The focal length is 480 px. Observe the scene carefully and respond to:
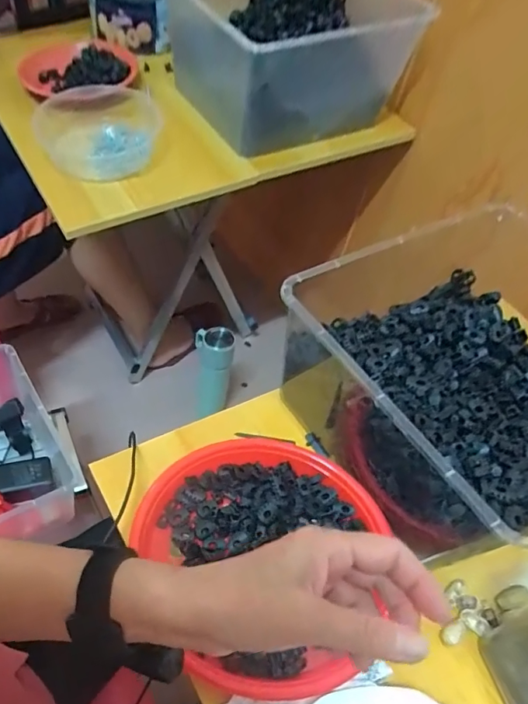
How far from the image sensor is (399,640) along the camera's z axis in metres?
0.214

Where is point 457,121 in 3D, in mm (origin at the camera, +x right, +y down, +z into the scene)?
(318, -370, 1082)

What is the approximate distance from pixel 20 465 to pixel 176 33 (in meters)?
0.812

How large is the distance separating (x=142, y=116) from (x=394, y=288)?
1.641 feet

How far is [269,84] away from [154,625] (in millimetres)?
772

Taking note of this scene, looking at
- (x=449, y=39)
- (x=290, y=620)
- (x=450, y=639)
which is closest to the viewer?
(x=290, y=620)

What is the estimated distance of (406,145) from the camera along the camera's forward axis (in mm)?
1015

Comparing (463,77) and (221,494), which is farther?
(463,77)

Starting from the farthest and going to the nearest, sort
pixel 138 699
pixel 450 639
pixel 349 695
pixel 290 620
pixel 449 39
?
pixel 449 39, pixel 138 699, pixel 450 639, pixel 349 695, pixel 290 620

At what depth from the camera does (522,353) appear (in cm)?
59.6

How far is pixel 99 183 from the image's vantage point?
2.555 ft

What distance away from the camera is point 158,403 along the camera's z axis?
3.921ft

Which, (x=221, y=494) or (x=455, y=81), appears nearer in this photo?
(x=221, y=494)

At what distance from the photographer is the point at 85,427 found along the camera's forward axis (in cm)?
115.2

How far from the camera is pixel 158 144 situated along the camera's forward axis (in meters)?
0.802

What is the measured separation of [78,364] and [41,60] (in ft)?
1.878

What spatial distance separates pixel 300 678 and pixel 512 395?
0.365 m

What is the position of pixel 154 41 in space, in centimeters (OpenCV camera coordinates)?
(-23.4, -55.6, 108.1)

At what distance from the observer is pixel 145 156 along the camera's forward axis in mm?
776

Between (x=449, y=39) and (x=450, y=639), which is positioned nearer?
(x=450, y=639)

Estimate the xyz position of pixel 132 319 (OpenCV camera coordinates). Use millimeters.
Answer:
(-335, -59, 1189)

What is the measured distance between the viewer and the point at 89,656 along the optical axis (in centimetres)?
47.5

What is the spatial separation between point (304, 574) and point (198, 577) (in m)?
0.053
